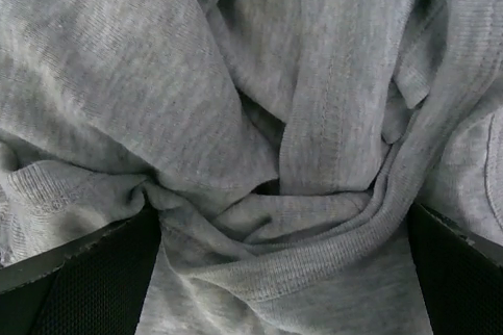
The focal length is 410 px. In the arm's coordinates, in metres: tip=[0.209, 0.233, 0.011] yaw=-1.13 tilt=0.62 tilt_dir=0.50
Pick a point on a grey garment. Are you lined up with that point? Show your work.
Grey garment: pixel (370, 57)
Where the gripper would land if lowered straight down: (282, 210)
Error right in the image ≈ 0.026 m
Error up in the image ≈ 0.054 m
Image right, in the arm's axes = (cos(yaw), sin(yaw)) = (cos(-1.13), sin(-1.13)) = (0.427, -0.904)
Image up, in the arm's axes = (-sin(yaw), cos(yaw)) = (0.904, 0.427)
Move = error right × image right + error up × image up = 0.026 × (0.427, -0.904) + 0.054 × (0.904, 0.427) = (0.060, 0.000) m
Goal = tip + move = (0.209, 0.233) + (0.060, 0.000) = (0.269, 0.233) m
Distance to move = √(0.060² + 0.000²) = 0.060 m
Lined up (within 0.02 m)? 0.060 ≥ 0.02, so no
